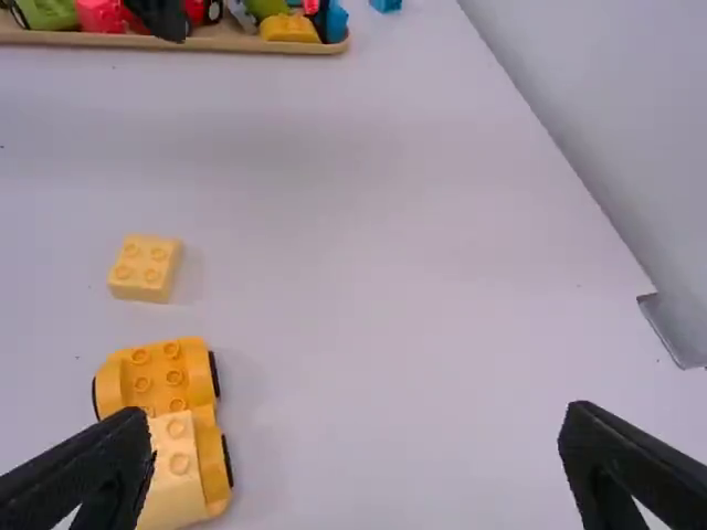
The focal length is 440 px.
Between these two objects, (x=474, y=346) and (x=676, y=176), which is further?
(x=676, y=176)

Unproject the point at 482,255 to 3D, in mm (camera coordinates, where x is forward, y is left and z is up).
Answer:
(353, -104, 12)

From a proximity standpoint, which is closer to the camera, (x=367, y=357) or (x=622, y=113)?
(x=367, y=357)

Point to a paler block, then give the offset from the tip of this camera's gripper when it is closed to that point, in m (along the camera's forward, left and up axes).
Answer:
[171,476], offset (0.098, 0.083, -0.058)

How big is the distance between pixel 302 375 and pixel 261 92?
0.917 feet

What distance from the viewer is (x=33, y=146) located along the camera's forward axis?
0.324m

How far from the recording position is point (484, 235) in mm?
366

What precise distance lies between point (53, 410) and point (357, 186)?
25.9 centimetres

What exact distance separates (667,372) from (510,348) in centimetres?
13.0

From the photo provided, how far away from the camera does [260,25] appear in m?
0.449

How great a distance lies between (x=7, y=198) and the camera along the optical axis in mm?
296

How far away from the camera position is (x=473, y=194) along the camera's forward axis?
39.1 centimetres

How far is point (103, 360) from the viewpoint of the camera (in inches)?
9.87

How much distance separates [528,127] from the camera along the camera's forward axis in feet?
1.540

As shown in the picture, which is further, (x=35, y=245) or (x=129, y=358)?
(x=35, y=245)

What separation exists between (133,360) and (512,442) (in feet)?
0.755

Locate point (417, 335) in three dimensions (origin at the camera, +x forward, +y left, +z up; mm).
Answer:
(301, -43, -45)

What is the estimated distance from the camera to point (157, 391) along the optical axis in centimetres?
22.6
